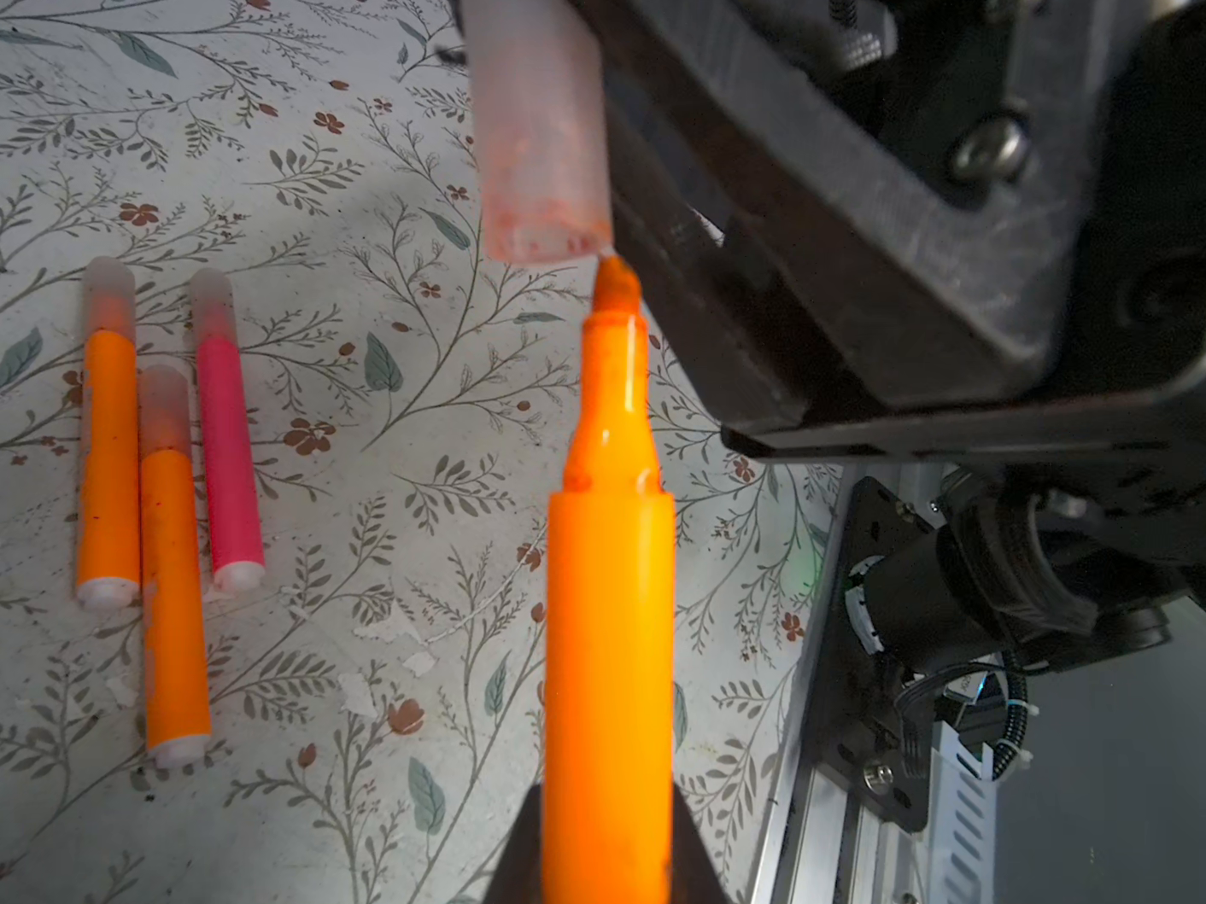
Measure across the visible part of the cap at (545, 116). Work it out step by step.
Real span ≈ 1.5 cm
Edges: (473, 124), (604, 110)
Span in pixels = √((604 - 473)² + (124 - 110)²) = 132 px
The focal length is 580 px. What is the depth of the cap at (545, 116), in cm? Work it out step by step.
Distance from the camera = focal length × real span / span in pixels = 580 × 1.5 / 132 = 6.6 cm
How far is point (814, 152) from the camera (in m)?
0.06
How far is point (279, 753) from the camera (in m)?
0.19
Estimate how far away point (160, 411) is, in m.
0.21
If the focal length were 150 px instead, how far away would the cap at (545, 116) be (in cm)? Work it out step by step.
Distance from the camera = focal length × real span / span in pixels = 150 × 1.5 / 132 = 1.7 cm
